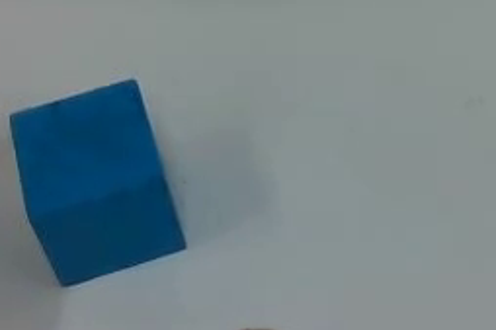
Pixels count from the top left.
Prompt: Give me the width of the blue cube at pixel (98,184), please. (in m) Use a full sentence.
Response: A gripper closing on the blue cube at pixel (98,184) needs an opening of about 0.049 m.

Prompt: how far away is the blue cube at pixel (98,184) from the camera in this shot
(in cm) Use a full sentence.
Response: In this image, the depth of the blue cube at pixel (98,184) is roughly 41.7 cm.

